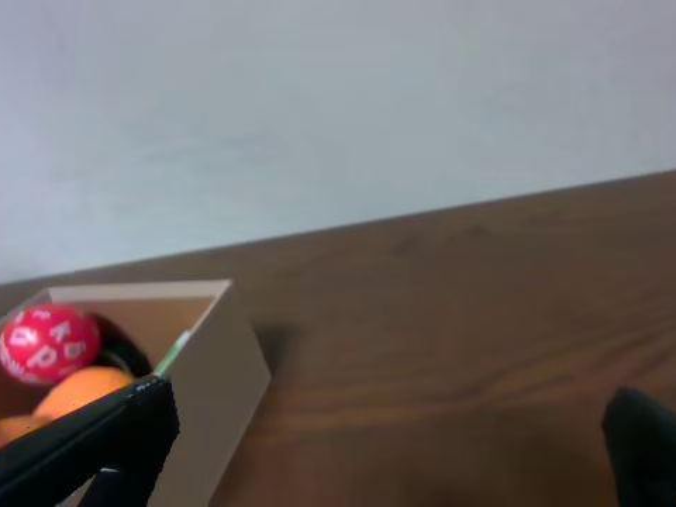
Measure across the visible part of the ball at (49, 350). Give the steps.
Physical size ≈ 6.0 cm
Opposite edges: (49, 304), (49, 383)
Apparent size = 383 − 304 = 79 px
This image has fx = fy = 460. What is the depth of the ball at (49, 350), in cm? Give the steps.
Depth = focal length × physical size ÷ apparent size = 460 × 6.0 ÷ 79 = 34.9 cm
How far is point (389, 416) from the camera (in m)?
0.34
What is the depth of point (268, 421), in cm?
35.5
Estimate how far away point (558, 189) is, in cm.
62.6
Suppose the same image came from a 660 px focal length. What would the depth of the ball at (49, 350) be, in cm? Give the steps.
Depth = focal length × physical size ÷ apparent size = 660 × 6.0 ÷ 79 = 50.1 cm
